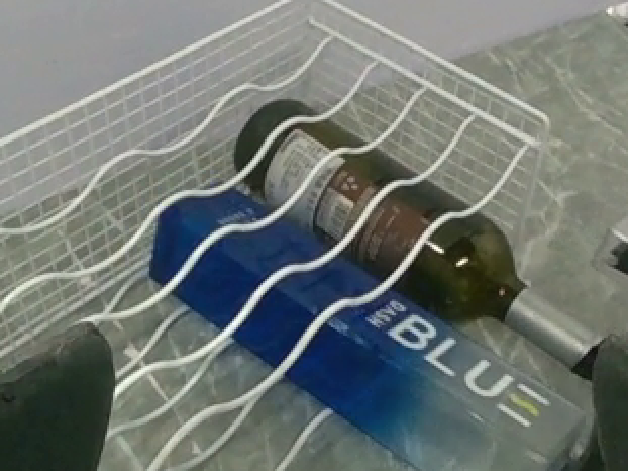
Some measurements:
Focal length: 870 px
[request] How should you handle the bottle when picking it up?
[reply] Grip it firmly but gently and avoid knocking it, since it looks like glass and could break.
[request] The rack at (293,354) is how far from the camera, in m? Leave out the unit.
[reply] 0.494
[request] Can you tell if the dark green wine bottle at (390,223) is closer to the camera than point (564,5)? Reply YES or NO.
[reply] YES
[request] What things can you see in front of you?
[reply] I can see a white wire rack, a dark green wine bottle and a blue box on a greenish-grey surface.
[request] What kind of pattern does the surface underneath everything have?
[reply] Pale, marble-like veins
[request] distance camera point (146,85)
(Unit: m) Leave out the unit.
[reply] 0.524
[request] How far does the camera sit from point (192,389), in m? Leave out the unit.
[reply] 0.543
